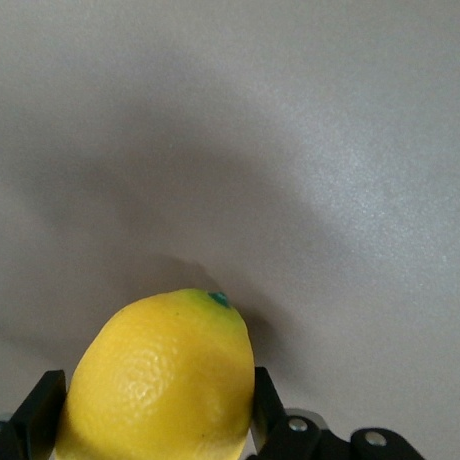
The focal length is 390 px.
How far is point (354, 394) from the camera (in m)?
0.16
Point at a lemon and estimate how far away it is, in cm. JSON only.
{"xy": [157, 407], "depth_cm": 10.9}
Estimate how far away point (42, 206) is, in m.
0.17
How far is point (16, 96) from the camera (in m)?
0.16
